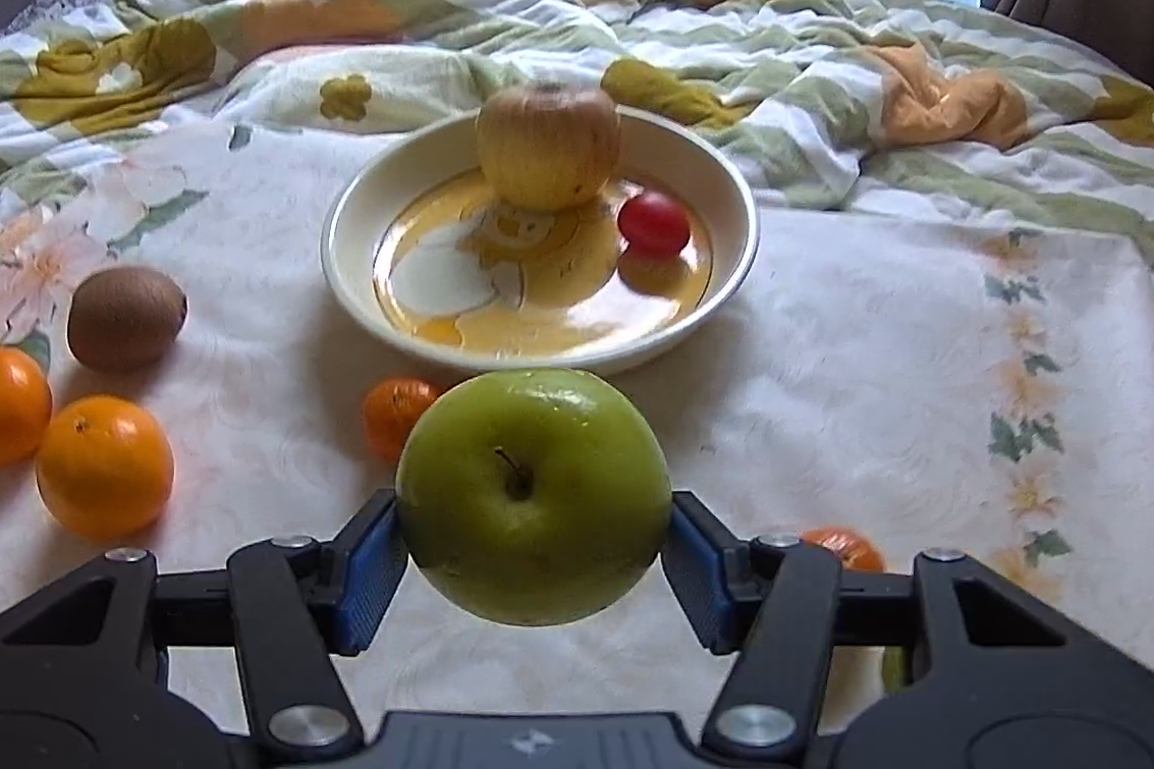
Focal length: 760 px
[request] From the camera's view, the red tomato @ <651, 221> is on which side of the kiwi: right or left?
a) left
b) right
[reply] b) right
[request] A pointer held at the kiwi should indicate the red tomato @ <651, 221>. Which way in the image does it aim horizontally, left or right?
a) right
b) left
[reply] a) right
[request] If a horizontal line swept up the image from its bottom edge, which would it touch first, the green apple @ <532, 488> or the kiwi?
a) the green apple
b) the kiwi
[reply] a) the green apple
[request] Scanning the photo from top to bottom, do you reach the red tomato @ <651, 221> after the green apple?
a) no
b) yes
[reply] a) no
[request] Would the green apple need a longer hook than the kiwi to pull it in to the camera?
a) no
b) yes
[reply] a) no
